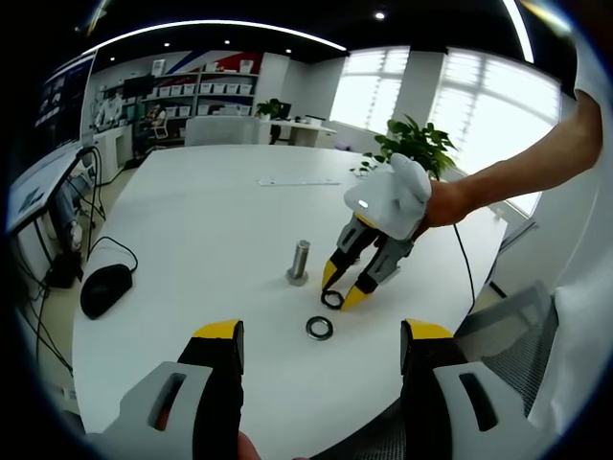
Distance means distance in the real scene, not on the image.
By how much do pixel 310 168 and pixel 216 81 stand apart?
434.2 cm

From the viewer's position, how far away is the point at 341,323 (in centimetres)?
25.6

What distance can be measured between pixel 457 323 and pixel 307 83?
576.9 cm

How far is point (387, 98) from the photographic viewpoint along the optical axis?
266.0cm

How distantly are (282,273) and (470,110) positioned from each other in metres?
2.87

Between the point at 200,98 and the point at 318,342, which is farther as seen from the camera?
the point at 200,98

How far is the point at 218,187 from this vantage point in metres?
0.51

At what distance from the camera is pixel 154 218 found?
336 mm

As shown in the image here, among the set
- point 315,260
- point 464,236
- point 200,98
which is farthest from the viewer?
point 200,98

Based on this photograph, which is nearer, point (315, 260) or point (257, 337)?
point (257, 337)

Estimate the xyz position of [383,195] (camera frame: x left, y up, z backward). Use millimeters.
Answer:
(-60, 35, -176)

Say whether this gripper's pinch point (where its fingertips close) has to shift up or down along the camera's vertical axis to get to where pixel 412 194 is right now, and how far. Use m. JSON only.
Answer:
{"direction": "up", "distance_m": 0.093}

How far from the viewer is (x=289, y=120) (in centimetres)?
313.9

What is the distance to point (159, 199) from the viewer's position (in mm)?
395

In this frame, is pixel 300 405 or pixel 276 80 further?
pixel 276 80

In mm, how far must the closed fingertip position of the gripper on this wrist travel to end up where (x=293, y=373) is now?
121

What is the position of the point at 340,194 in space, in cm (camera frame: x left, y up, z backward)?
(-7.2, 12.9, -64.3)

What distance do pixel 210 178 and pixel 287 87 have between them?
5.11m

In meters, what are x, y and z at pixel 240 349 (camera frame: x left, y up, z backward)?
(0.041, -0.061, -0.090)

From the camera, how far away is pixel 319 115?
414.6 centimetres

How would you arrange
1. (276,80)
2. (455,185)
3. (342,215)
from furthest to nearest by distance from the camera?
1. (276,80)
2. (342,215)
3. (455,185)

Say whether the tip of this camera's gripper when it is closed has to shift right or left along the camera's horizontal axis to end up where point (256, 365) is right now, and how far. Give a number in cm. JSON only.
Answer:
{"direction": "left", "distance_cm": 7.1}

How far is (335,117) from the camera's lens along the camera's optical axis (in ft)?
12.27

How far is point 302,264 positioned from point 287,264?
0.05 m

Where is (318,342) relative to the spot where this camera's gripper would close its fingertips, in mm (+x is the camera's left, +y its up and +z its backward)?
(3, -75, -109)

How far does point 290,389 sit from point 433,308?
0.28 meters

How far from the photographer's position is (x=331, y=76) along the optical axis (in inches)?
140.39
